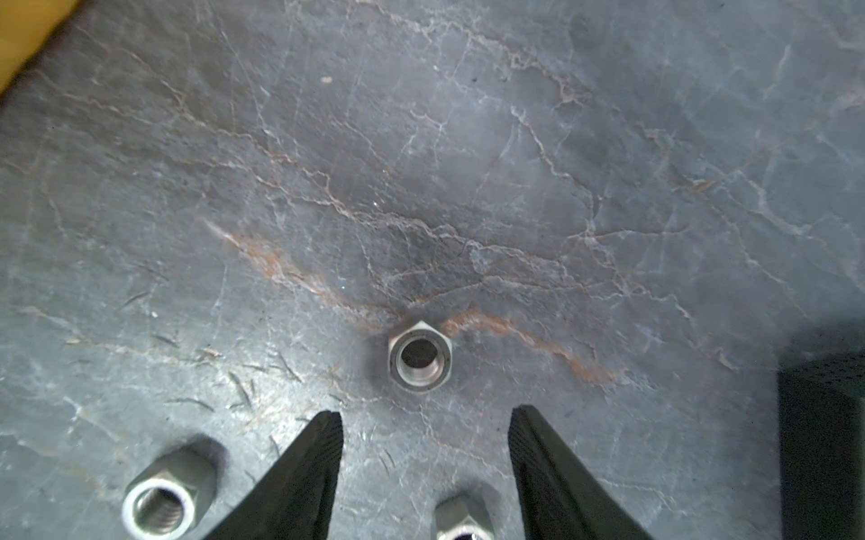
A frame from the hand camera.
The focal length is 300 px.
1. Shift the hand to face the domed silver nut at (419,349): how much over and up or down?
0.1 inches left, 0.2 inches up
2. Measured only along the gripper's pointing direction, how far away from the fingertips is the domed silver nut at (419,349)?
About 1.2 inches
